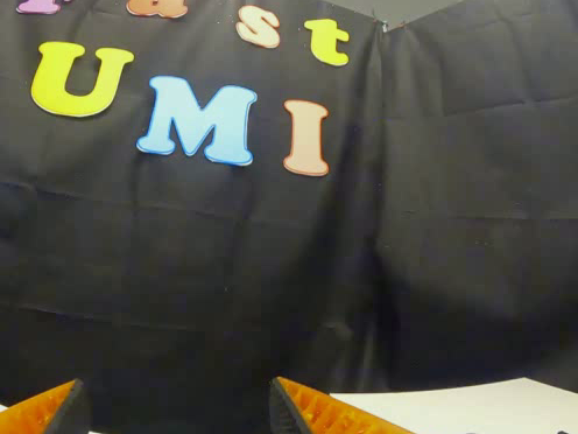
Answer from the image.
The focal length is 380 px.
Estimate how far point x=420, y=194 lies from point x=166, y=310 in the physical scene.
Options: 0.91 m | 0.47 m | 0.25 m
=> 0.91 m
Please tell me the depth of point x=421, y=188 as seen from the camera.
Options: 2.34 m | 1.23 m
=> 1.23 m
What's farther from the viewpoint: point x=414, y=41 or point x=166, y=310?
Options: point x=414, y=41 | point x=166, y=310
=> point x=414, y=41
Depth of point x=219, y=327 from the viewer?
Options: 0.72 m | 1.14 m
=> 1.14 m
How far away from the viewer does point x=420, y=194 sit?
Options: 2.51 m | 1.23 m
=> 1.23 m
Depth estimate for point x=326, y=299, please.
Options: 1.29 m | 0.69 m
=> 1.29 m
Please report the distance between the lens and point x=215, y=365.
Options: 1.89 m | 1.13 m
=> 1.13 m
